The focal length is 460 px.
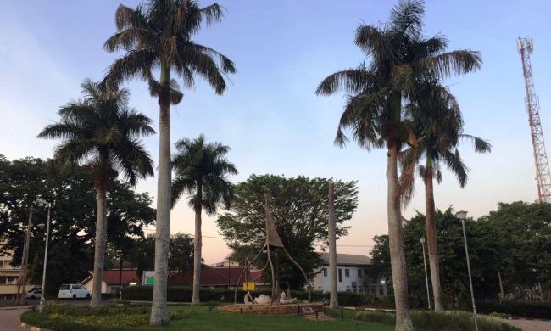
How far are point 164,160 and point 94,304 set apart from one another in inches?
423

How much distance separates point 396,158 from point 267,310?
34.9 ft

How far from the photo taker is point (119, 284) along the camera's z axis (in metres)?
62.2

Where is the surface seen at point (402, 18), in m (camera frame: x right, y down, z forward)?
(5.17, -6.00, 18.64)

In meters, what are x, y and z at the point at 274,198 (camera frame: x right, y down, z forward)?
(-0.12, 3.05, 42.69)

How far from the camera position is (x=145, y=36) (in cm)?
1875

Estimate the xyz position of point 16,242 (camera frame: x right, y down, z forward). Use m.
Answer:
(-25.54, 7.57, 45.06)

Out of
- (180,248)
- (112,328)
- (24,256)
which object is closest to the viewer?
(112,328)

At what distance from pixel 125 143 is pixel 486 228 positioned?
27.0 metres

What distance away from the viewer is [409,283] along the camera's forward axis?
3991cm

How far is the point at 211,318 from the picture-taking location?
20.1 metres

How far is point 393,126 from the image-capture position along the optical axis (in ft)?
57.8

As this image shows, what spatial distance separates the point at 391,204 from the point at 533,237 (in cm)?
3400

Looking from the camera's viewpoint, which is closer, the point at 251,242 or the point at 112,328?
the point at 112,328

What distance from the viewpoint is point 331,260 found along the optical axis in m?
30.9

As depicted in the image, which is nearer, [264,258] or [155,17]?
[155,17]

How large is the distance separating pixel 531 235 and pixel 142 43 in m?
45.8

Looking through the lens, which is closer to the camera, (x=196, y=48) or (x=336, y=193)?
(x=196, y=48)

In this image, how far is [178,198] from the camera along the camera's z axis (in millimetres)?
35812

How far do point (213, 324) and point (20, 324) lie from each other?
31.1 ft

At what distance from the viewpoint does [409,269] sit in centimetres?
3744

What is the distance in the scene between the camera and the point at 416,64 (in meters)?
18.0

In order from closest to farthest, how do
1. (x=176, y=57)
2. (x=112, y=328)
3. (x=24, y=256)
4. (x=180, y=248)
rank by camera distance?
(x=112, y=328) < (x=176, y=57) < (x=24, y=256) < (x=180, y=248)
